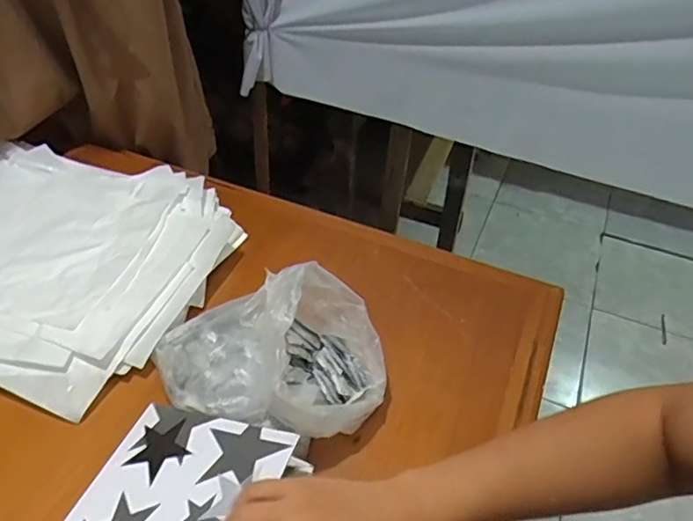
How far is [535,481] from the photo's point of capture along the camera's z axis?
0.36m

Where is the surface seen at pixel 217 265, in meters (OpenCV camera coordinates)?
(-0.167, 0.006, 0.730)

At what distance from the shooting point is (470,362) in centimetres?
65.2

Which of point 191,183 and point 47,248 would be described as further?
point 191,183

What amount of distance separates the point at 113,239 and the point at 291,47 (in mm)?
560

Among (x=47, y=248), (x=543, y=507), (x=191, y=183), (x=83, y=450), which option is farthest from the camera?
(x=191, y=183)

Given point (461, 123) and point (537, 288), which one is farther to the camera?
point (461, 123)

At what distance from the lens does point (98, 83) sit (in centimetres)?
82.2

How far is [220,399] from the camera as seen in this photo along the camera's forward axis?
51.5cm

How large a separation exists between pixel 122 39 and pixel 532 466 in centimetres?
74.5

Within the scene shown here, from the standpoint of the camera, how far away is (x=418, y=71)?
1.01 meters

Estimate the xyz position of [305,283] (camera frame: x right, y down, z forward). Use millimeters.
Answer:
(-43, 24, 588)

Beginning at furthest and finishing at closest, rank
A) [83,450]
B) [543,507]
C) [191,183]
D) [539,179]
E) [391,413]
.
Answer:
[539,179] → [191,183] → [391,413] → [83,450] → [543,507]

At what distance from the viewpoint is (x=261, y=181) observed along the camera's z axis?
1.29 meters

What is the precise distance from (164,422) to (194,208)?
0.37m

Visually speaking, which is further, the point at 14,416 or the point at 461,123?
the point at 461,123

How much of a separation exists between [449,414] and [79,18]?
0.70 meters

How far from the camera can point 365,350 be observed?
1.925 feet

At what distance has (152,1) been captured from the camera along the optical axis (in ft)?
2.51

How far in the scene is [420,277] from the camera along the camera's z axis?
2.383 feet

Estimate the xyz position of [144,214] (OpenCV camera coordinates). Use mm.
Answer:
(-260, -59, 726)

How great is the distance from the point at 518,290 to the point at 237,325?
0.36 metres

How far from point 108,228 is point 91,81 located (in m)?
0.24
